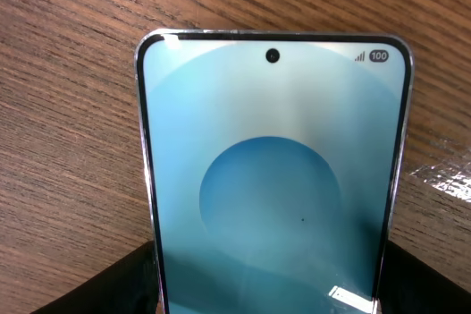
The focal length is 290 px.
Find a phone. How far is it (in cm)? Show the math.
Location: (274, 107)
Edge pixels: (145, 170), (397, 174)
Size in the image = √((397 - 145)² + (174 - 170)²) = 252 px
Physical size ≈ 6.9 cm
Distance = focal length · physical size / size in the image = 290 · 6.9 / 252 = 7.9 cm
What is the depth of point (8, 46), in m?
0.080
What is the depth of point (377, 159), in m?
0.077
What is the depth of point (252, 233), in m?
0.083
